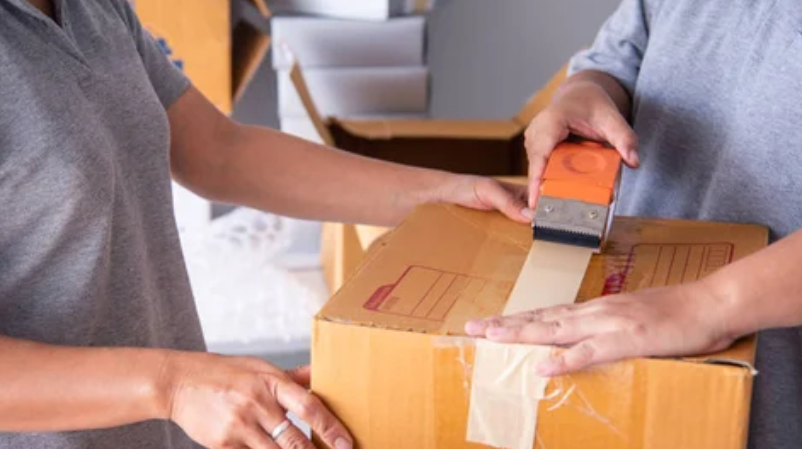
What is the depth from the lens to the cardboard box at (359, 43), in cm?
218.4
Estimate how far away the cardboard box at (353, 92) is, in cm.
224.0
